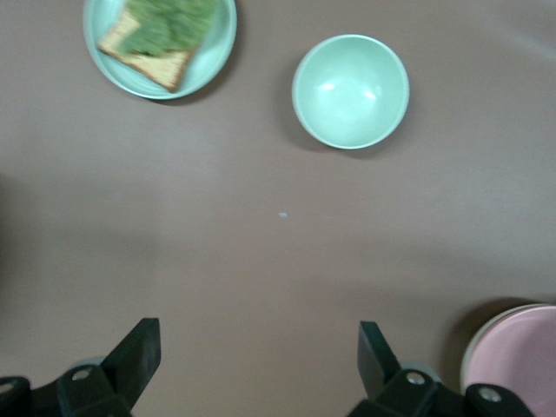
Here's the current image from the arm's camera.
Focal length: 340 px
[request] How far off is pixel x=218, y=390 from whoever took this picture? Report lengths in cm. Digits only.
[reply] 48.9
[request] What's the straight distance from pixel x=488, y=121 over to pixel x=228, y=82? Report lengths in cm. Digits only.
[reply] 35.3
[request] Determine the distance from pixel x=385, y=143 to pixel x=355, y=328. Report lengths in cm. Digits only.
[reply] 25.9
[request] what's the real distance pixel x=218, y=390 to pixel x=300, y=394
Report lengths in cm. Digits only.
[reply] 11.9
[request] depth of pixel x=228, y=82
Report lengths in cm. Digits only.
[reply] 45.9
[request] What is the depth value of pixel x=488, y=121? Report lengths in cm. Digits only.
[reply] 44.3
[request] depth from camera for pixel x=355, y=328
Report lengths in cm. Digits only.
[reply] 47.2
